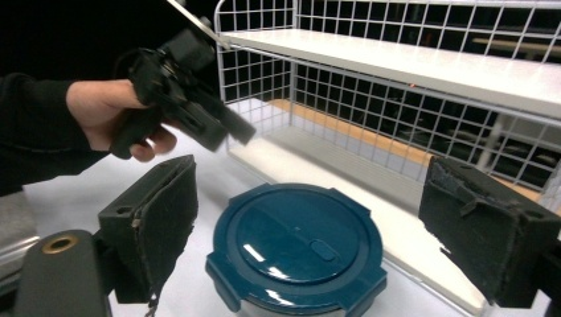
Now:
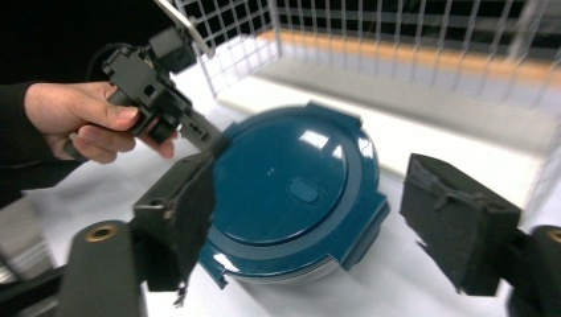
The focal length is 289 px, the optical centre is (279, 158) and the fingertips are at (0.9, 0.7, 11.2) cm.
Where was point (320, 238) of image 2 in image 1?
[332, 289]
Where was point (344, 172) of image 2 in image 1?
[356, 246]
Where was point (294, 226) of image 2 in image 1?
[311, 274]
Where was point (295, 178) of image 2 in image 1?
[316, 240]
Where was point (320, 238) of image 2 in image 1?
[332, 289]
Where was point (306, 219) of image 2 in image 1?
[322, 272]
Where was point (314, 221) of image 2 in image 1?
[328, 275]
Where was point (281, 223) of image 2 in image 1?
[300, 269]
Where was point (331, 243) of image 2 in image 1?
[341, 295]
